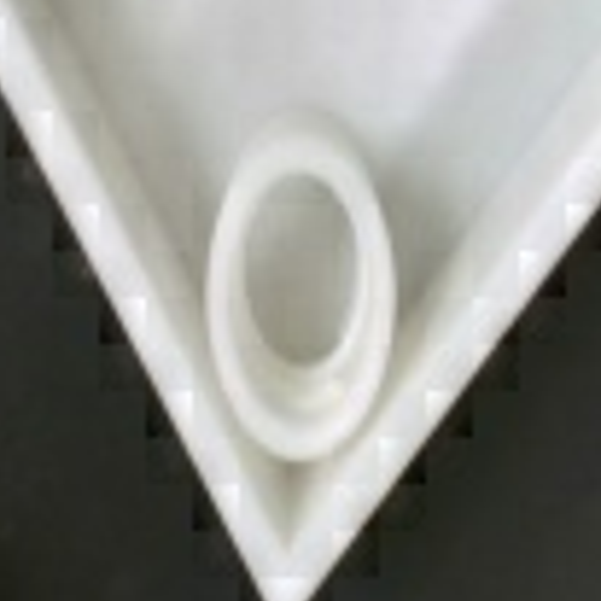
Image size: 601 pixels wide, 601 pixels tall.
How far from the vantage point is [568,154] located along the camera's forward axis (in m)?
0.163

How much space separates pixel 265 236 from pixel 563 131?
58mm

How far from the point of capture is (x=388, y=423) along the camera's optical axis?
163mm

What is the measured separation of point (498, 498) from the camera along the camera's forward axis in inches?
7.54

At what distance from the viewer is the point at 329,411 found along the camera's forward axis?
0.541ft

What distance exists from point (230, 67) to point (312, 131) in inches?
1.10

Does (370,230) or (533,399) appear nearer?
(370,230)

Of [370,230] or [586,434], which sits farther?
[586,434]

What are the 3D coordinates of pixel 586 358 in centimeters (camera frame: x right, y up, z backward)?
(5.9, -0.7, -18.8)

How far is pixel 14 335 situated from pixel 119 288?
0.125 ft

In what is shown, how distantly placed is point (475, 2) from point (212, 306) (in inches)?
2.44

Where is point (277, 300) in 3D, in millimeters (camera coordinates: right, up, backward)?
(-5, 0, -184)

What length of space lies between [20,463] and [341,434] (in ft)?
0.228

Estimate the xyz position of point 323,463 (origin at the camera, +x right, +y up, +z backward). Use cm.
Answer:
(0.4, -1.7, -17.1)

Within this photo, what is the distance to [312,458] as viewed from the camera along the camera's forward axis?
0.174 metres

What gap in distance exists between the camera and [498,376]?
0.618 ft

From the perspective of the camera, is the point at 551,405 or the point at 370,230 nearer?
the point at 370,230

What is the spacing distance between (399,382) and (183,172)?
0.049 metres

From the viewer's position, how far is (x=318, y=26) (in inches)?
7.06

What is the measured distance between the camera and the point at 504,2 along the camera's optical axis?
0.587 ft

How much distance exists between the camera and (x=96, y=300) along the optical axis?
7.31 inches
